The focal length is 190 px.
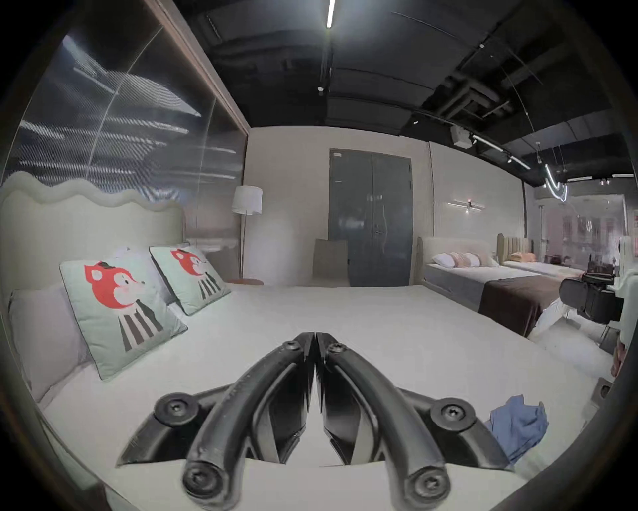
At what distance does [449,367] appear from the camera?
415 millimetres

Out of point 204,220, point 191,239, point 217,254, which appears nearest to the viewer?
point 191,239

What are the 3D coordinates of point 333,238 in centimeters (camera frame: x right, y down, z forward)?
(21.5, -26.1, 288.1)

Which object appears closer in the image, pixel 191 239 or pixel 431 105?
pixel 191 239

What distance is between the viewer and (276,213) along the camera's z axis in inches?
109.19

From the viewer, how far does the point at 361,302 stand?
1.04 meters

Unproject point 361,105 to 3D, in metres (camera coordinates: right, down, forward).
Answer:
(0.588, -2.128, 2.107)

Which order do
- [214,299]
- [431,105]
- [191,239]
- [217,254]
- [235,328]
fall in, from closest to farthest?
[235,328] < [214,299] < [191,239] < [217,254] < [431,105]

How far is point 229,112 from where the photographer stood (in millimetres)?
1881

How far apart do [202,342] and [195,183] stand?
1.60 m

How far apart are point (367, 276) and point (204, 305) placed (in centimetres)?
255.5

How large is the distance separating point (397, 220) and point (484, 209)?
2.26 m

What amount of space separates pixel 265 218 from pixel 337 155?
5.000 feet

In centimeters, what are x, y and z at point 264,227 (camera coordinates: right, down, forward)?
(-83.4, -42.4, 276.7)

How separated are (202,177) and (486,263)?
427.3 centimetres

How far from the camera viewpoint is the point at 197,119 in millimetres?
1280

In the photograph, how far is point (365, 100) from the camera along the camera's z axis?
6.425 feet

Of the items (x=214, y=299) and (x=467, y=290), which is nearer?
(x=214, y=299)

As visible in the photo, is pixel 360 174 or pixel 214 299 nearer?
pixel 214 299

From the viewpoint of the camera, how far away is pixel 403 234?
294.9 centimetres

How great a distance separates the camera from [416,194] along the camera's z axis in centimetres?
289.0

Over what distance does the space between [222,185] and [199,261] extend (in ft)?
5.01

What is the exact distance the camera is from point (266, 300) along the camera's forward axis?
3.378ft
